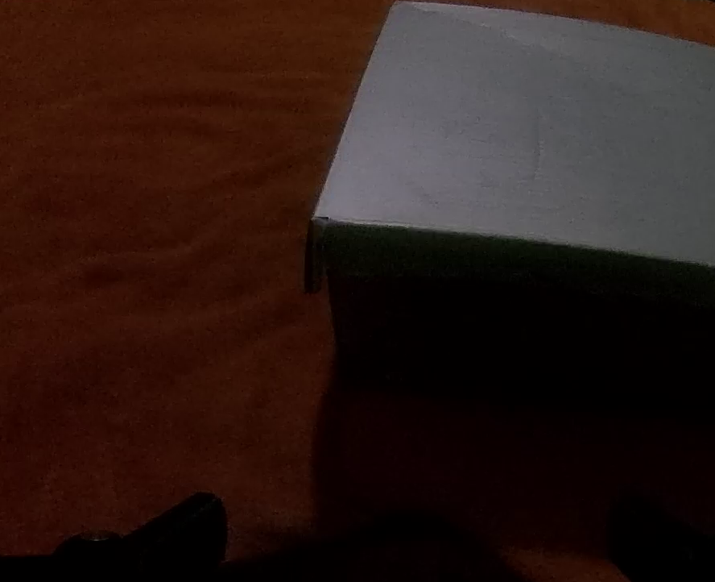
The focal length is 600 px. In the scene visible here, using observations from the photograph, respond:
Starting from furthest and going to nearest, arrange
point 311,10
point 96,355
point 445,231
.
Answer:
point 311,10 → point 96,355 → point 445,231

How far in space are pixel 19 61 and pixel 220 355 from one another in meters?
0.583

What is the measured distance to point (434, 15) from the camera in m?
0.382

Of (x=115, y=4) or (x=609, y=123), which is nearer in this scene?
(x=609, y=123)

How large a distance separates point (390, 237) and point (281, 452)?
12.9 cm

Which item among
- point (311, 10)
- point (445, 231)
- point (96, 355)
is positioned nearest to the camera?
point (445, 231)

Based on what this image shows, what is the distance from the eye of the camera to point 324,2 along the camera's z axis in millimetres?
681

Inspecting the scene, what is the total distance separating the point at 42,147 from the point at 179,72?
6.18 inches

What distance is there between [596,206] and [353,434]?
166 millimetres

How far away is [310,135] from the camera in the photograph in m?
0.498

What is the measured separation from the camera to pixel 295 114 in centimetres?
52.0

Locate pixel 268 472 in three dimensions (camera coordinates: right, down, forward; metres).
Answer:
(-0.046, 0.091, 0.301)

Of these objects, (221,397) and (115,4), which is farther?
(115,4)

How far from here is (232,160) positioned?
1.583 ft

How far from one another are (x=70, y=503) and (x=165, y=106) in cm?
38.1

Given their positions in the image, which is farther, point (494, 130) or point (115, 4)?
point (115, 4)

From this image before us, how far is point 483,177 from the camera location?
27.2cm

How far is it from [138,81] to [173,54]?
5.9cm

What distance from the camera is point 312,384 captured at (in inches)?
13.24

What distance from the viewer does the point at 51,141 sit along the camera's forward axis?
0.528 meters

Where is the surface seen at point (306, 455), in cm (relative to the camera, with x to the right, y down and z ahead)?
(-2.7, 8.4, 30.8)

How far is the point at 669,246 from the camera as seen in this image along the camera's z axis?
24.5 cm

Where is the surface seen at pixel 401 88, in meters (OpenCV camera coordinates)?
(0.022, -0.110, 0.322)
